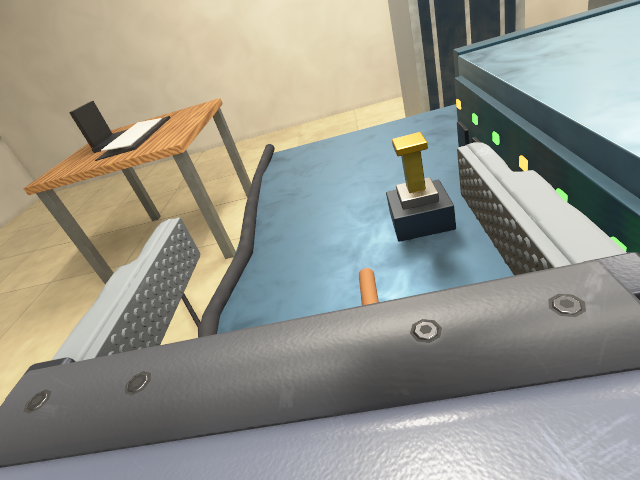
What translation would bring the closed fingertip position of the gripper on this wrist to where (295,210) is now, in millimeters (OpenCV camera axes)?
(-49, -46, 632)

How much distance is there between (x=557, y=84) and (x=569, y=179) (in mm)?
141

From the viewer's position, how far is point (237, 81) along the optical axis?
413.1 centimetres

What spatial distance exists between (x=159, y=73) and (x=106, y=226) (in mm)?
1777

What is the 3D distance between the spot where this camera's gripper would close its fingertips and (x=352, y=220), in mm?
545

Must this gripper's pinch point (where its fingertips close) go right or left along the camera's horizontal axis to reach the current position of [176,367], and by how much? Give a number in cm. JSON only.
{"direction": "left", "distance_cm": 2.5}

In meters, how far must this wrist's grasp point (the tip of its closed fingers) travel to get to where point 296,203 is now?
0.661

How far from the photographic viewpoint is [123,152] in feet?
7.115

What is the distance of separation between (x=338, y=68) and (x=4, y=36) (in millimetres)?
3388

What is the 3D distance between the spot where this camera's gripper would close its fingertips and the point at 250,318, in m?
0.430

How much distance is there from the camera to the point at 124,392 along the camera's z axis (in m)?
0.067

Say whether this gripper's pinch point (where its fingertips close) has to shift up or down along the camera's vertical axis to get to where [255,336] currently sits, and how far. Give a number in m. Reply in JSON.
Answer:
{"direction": "down", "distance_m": 0.031}

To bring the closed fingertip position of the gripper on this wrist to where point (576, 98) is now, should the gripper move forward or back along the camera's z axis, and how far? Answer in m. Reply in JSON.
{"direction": "forward", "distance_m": 0.228}

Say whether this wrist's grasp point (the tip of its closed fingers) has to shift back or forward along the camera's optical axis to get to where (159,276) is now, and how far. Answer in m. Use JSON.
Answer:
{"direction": "back", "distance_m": 0.022}

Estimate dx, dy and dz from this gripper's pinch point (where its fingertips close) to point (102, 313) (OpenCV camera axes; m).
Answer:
(-0.062, 0.035, -0.043)

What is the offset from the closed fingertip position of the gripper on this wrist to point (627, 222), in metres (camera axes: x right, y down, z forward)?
(0.227, 0.001, 0.130)

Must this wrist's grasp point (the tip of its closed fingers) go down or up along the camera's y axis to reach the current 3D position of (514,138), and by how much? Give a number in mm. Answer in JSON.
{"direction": "up", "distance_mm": 106}

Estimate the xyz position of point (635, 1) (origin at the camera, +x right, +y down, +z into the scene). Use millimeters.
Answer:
(489, -369, 600)

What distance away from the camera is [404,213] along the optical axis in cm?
58.6

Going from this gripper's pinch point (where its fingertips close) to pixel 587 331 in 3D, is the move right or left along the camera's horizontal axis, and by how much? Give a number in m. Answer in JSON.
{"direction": "right", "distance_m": 0.038}
